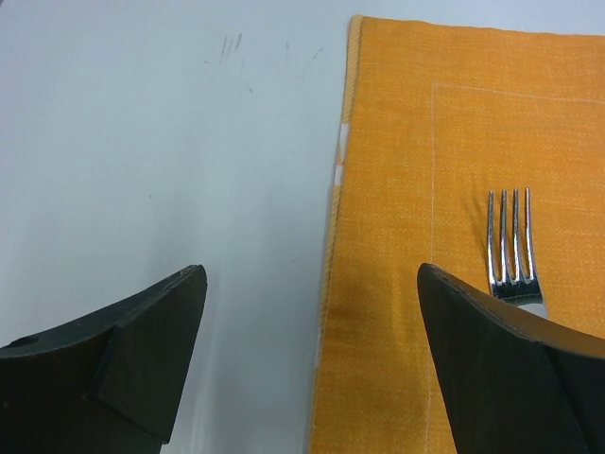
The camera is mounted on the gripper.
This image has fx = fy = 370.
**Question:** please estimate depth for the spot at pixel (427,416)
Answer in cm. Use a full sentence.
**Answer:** In this image, the depth of the spot at pixel (427,416) is roughly 15 centimetres.

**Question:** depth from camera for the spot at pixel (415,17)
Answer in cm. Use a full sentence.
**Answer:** The distance between the lens and the spot at pixel (415,17) is 24 centimetres.

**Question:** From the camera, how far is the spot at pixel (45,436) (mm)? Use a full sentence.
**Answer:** From the viewpoint of this photo, the spot at pixel (45,436) is 66 millimetres away.

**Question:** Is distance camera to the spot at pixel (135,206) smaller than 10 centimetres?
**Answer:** No

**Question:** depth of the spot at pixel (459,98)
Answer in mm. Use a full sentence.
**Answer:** Seen from the camera, the spot at pixel (459,98) lies at a depth of 217 millimetres.

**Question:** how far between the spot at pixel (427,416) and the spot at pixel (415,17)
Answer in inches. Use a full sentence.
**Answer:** The estimated distance from the spot at pixel (415,17) to the spot at pixel (427,416) is 9 inches.

